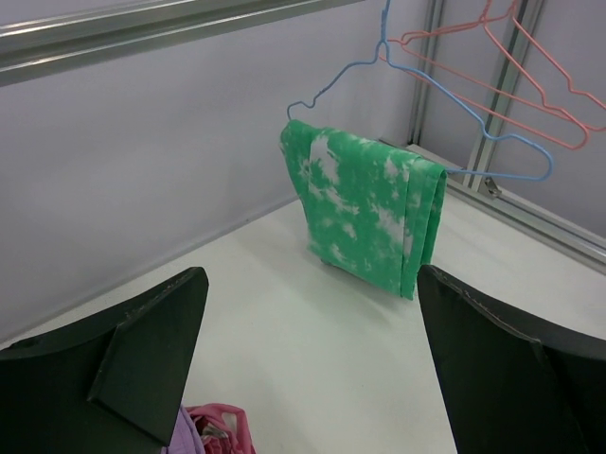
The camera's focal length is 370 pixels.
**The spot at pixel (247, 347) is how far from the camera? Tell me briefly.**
Estimated at 0.609 meters.

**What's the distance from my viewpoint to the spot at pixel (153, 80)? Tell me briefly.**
It's roughly 0.585 meters from the lens.

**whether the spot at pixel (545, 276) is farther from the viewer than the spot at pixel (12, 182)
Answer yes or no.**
yes

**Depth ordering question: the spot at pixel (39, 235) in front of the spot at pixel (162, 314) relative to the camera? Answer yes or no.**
no

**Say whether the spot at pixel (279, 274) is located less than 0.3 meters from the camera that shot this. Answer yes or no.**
no

